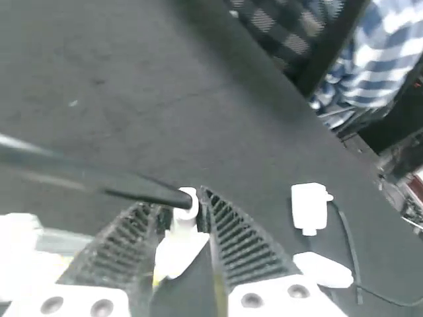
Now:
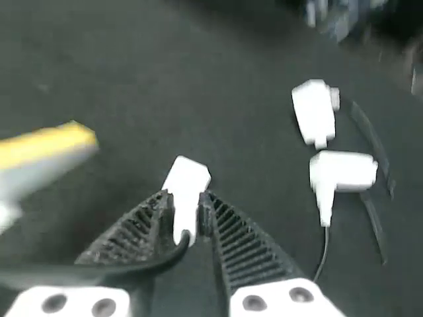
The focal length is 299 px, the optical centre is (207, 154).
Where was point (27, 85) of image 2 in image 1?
[56, 98]
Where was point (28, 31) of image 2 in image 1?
[72, 47]
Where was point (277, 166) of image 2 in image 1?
hidden
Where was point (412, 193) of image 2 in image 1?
[376, 306]
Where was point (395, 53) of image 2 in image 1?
[371, 158]
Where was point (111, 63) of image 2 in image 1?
[141, 102]
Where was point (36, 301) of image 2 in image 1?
on the gripper
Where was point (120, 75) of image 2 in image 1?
[146, 116]
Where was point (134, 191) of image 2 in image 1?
hidden
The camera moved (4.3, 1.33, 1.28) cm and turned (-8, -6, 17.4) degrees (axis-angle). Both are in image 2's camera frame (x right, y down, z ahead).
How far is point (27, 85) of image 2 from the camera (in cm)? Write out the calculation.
Match in image 1: (56, 98)
Lens distortion: small
With the camera's turn undone = (56, 98) rotated by (8, 6, -17.4) degrees = (74, 101)
Disparity in x = 74 - 27 = 47 px
Pixels from centre = 74 - 207 = -133 px
Depth = (focal length * move right - pixels from centre * move ahead) / disparity = (299 * 4.3 - (-133) * 1.28) / 47 = (1285.7 - (-170.24)) / 47 = 1455.94 / 47 = 31.0 cm
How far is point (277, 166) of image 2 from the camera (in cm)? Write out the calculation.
Match in image 1: hidden, so can't triangulate
Depth ~ 29.7 cm
